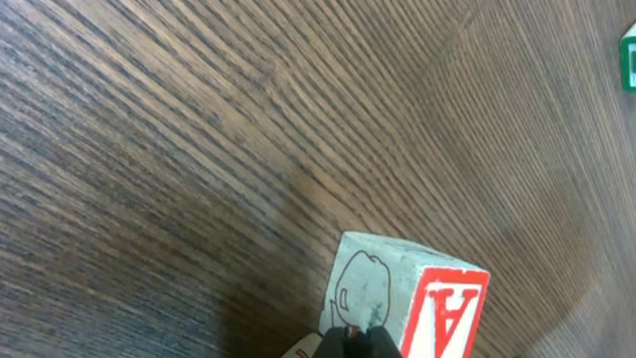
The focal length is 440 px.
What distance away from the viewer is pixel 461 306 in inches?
4.20

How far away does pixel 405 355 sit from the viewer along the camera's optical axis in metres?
0.10

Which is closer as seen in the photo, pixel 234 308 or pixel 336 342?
pixel 336 342

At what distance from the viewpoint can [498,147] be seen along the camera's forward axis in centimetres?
15.4

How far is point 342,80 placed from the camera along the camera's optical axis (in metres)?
0.11

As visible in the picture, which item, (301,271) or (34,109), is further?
(301,271)

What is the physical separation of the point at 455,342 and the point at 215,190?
7.0cm

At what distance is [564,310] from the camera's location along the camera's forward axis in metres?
0.21

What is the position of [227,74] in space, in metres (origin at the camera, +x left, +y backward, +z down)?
(0.019, -0.095, -0.022)

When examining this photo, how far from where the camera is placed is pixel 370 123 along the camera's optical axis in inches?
4.67

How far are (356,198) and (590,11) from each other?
0.462 feet

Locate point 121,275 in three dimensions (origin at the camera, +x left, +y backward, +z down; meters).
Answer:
(0.039, -0.090, 0.019)

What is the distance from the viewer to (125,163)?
0.09 metres

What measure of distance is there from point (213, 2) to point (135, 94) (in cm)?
2.4

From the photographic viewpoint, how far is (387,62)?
118 millimetres

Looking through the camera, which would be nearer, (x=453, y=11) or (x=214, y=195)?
(x=214, y=195)

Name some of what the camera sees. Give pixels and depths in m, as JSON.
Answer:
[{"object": "cube", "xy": [441, 318], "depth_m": 0.103}]

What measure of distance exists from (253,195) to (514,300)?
0.14 metres
